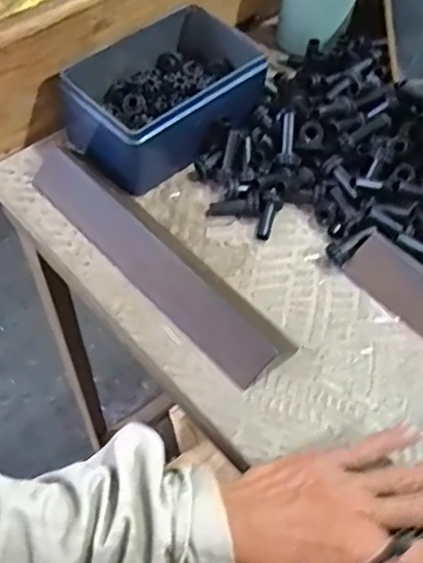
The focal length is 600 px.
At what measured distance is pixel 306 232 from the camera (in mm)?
476

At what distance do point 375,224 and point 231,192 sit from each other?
110 mm

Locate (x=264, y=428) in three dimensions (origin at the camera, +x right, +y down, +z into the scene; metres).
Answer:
(0.033, 0.093, 0.376)

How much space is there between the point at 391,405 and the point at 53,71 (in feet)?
1.163

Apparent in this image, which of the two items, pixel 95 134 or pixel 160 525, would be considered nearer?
pixel 160 525

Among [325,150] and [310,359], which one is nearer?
[310,359]

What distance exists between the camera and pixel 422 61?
0.534 meters

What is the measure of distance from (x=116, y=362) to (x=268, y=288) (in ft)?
2.958

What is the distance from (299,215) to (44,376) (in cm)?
96.9

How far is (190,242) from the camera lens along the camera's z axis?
463 mm

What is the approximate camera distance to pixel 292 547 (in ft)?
1.001

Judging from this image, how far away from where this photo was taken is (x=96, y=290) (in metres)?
0.427

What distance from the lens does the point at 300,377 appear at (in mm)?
401

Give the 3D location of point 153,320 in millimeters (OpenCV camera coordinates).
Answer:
(-40, 27, 415)

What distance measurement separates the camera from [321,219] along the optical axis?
477mm

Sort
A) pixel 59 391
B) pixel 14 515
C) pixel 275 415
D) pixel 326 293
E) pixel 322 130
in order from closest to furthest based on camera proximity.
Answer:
pixel 14 515, pixel 275 415, pixel 326 293, pixel 322 130, pixel 59 391

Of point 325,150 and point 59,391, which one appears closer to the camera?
point 325,150

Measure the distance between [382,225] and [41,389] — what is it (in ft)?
3.196

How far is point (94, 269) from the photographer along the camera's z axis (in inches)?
17.46

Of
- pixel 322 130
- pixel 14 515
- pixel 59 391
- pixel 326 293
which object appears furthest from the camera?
pixel 59 391

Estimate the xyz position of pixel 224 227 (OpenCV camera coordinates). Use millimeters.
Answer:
(9, -41, 475)

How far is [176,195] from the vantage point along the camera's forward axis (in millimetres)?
492

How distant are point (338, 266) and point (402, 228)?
52 mm
